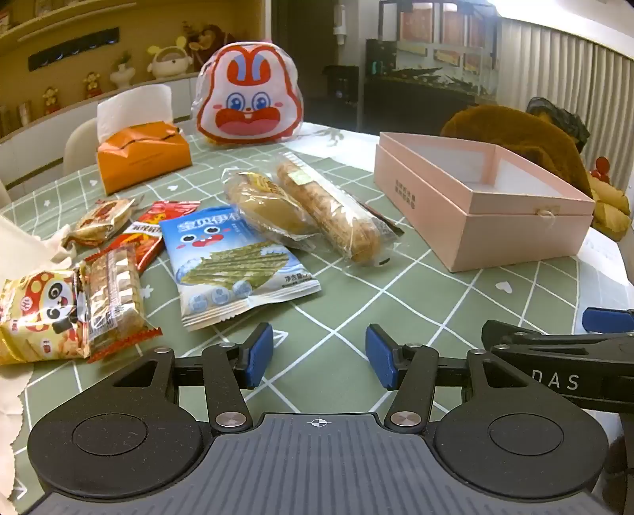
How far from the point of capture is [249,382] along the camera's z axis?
0.313ft

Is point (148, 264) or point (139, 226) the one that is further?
point (139, 226)

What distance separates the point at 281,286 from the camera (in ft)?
0.64

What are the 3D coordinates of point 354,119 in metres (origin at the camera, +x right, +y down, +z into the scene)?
(0.309, -1.213, 2.279)

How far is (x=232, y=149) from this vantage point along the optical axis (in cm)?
51.0

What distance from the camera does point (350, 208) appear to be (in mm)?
231

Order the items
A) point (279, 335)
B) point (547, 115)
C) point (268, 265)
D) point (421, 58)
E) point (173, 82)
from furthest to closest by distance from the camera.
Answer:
point (421, 58), point (547, 115), point (173, 82), point (268, 265), point (279, 335)

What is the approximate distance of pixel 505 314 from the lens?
0.18 metres

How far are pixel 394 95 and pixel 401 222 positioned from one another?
84.83 inches

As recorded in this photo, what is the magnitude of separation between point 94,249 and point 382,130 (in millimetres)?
2338

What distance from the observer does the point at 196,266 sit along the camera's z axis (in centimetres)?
19.4

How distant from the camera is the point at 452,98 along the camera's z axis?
1657 mm

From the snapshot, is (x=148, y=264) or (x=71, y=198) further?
(x=71, y=198)

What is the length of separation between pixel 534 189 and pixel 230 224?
0.37 metres

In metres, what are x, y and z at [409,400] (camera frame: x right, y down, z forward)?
(0.024, 0.036, 0.069)

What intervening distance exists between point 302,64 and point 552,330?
300.0 centimetres

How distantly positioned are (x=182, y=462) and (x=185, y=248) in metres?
0.19

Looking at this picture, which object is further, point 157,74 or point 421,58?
point 421,58

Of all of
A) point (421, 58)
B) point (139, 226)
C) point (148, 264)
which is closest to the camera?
point (148, 264)

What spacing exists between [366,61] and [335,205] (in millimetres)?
2420

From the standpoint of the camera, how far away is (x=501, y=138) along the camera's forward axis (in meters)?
0.64

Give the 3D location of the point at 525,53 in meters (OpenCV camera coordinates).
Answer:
(2.804, -2.824, 2.454)

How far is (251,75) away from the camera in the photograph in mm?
468
